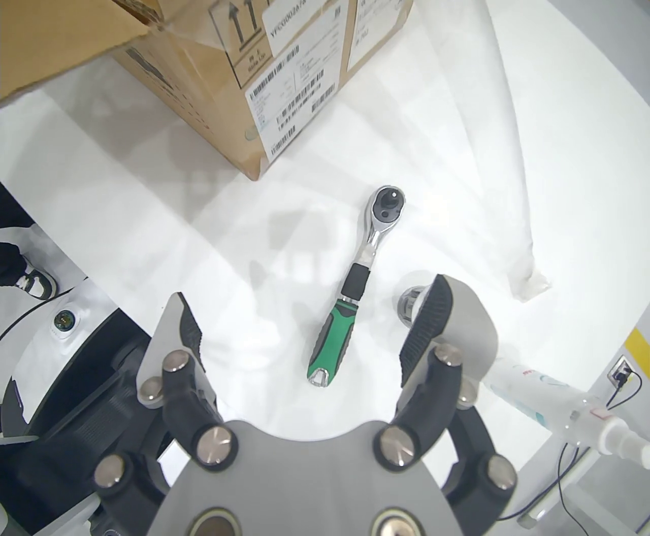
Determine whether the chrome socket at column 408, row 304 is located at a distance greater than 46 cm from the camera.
no
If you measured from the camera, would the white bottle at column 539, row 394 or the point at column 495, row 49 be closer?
The white bottle at column 539, row 394, it seems.
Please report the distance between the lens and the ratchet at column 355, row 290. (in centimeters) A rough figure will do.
24 cm.
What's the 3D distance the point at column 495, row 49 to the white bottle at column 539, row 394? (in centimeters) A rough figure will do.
The distance is about 35 cm.
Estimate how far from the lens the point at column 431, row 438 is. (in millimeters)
The camera is 64 mm from the point at column 431, row 438.
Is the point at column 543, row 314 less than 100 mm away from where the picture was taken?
no
